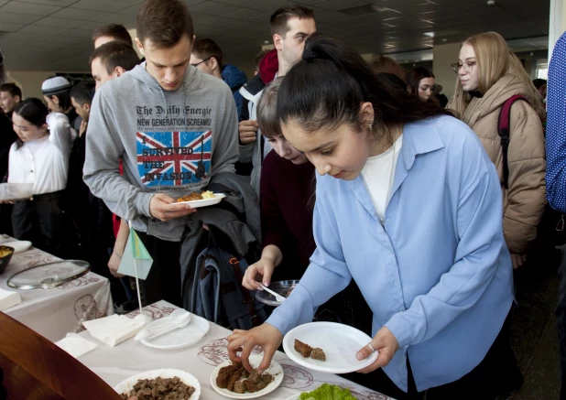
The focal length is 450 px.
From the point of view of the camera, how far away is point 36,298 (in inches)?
63.4

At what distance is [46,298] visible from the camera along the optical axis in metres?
1.61

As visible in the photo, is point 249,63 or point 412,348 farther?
point 249,63

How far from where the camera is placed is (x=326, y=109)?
1.00 m

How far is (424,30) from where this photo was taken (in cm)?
1079

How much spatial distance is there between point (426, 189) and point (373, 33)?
35.2 ft

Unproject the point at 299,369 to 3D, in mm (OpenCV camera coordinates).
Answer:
(40, 422, 1130)

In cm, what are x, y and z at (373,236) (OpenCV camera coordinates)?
(23, 9, 115)

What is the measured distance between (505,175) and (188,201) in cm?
148

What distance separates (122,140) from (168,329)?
819mm

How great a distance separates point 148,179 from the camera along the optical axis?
6.01 feet

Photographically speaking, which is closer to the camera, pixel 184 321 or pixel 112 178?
pixel 184 321

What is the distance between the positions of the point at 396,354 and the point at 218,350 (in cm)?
48

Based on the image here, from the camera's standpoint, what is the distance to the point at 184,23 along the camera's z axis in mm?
1723

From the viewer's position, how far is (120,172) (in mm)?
1882

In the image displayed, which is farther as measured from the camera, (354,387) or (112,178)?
(112,178)

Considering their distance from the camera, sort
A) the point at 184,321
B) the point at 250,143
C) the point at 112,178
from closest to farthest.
the point at 184,321, the point at 112,178, the point at 250,143

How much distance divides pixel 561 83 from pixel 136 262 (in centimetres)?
129

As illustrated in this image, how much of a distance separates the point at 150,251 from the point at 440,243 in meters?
1.20

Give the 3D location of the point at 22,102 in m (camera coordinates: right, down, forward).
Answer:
(-1.88, -0.70, 3.27)

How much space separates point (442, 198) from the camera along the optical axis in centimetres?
109

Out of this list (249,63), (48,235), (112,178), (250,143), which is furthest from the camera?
(249,63)

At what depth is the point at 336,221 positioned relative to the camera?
1.25 meters
